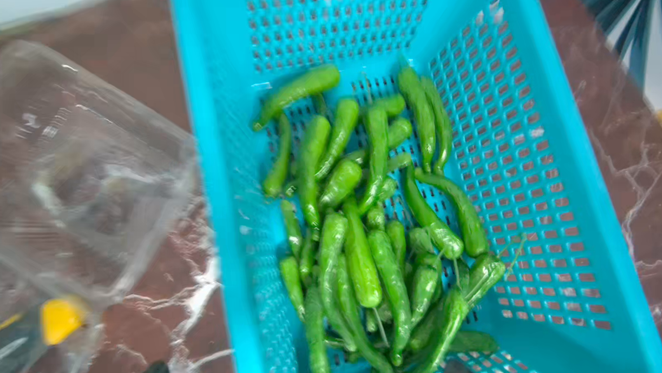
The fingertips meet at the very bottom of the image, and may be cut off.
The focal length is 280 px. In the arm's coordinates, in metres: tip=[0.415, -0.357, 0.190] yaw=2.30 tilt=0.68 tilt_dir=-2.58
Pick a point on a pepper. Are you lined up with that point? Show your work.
Pepper: at (320, 78)
Going straight down, the gripper lands at: (282, 315)
Error right in the image ≈ 0.036 m
Error up in the image ≈ 0.214 m
Image right, in the arm's axes = (cos(yaw), sin(yaw)) = (cos(2.30), sin(2.30)) = (-0.666, 0.746)
Image up, in the arm's axes = (-sin(yaw), cos(yaw)) = (-0.746, -0.666)
Move = error right × image right + error up × image up = 0.036 × (-0.666, 0.746) + 0.214 × (-0.746, -0.666) = (-0.184, -0.116) m
New position = tip + move = (0.415, -0.357) + (-0.184, -0.116) = (0.231, -0.473) m
Distance to move = √((-0.184)² + (-0.116)²) = 0.218 m
Lined up (within 0.02 m)? 0.218 ≥ 0.02, so no
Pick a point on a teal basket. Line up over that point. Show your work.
Teal basket: at (578, 367)
Going straight down, the gripper lands at: (282, 315)
Error right in the image ≈ 0.213 m
Error up in the image ≈ -0.032 m
Image right, in the arm's axes = (cos(yaw), sin(yaw)) = (cos(2.30), sin(2.30)) = (-0.666, 0.746)
Image up, in the arm's axes = (-sin(yaw), cos(yaw)) = (-0.746, -0.666)
Move = error right × image right + error up × image up = 0.213 × (-0.666, 0.746) + (-0.032) × (-0.746, -0.666) = (-0.118, 0.180) m
New position = tip + move = (0.415, -0.357) + (-0.118, 0.180) = (0.297, -0.177) m
Distance to move = √((-0.118)² + 0.180²) = 0.215 m
Lined up to begin with (within 0.02 m)? 0.215 ≥ 0.02, so no
